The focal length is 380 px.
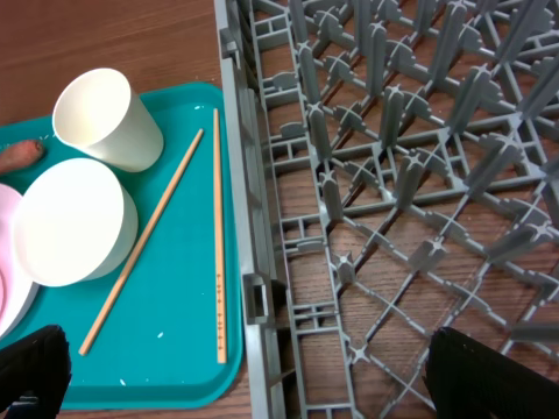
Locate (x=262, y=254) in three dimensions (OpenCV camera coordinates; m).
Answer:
(-0.012, 0.029, 0.248)

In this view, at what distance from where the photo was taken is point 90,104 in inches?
13.23

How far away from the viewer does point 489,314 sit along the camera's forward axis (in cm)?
27.3

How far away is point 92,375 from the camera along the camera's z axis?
12.86 inches

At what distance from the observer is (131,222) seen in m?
0.337

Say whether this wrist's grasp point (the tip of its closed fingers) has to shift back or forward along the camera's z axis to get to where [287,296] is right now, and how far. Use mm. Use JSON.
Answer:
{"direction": "forward", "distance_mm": 201}

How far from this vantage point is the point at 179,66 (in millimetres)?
415

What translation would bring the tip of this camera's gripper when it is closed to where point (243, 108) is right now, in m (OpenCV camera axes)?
(-0.018, -0.109, 0.182)

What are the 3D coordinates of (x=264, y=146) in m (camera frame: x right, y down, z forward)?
(-0.014, -0.056, 0.335)

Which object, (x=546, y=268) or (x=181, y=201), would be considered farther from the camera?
(x=181, y=201)

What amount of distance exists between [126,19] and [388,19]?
314mm

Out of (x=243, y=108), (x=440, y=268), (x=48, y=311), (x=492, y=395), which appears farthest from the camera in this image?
(x=48, y=311)

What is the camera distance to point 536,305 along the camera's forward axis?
0.865 ft

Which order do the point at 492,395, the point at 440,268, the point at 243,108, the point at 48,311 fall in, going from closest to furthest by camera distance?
the point at 492,395, the point at 243,108, the point at 440,268, the point at 48,311

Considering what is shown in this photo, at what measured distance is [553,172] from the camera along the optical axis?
279 millimetres

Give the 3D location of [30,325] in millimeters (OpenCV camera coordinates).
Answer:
(-247, 115, 353)

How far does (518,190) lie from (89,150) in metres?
0.347

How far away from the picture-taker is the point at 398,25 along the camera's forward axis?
0.361 meters

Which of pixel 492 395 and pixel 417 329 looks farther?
pixel 417 329

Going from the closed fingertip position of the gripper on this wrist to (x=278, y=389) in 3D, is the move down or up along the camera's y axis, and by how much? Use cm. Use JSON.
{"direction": "down", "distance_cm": 7.1}

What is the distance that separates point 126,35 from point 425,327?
0.452m

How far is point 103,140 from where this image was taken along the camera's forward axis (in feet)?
1.004

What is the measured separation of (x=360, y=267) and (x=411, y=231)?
4.9 cm

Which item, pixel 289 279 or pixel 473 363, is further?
pixel 289 279

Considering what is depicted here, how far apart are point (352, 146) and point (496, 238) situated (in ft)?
0.432

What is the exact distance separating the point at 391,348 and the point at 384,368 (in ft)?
0.062

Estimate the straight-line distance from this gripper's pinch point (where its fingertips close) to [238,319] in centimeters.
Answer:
22.6
